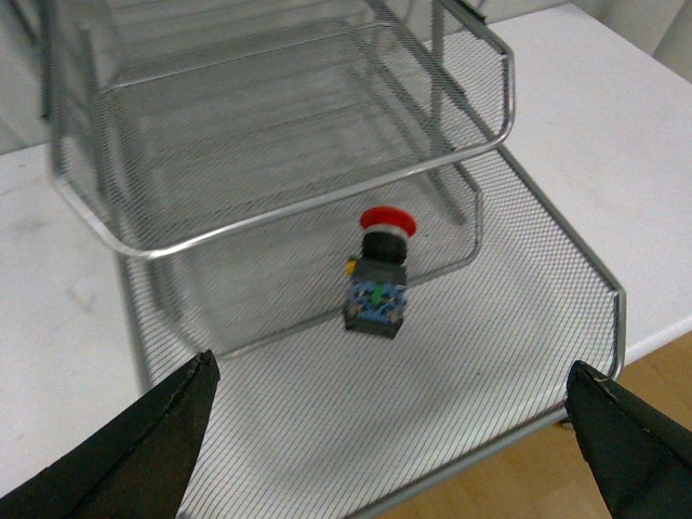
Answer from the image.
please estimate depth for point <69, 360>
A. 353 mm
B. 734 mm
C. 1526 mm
A. 353 mm

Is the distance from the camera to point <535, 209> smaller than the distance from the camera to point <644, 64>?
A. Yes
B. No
A. Yes

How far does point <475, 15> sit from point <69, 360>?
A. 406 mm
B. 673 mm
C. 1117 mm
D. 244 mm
A. 406 mm

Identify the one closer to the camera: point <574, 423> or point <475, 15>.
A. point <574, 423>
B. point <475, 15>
A. point <574, 423>

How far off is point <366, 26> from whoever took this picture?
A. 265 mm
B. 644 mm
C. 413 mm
C. 413 mm

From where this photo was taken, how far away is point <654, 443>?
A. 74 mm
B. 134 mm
A. 74 mm

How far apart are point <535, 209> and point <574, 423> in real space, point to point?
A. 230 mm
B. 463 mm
A. 230 mm

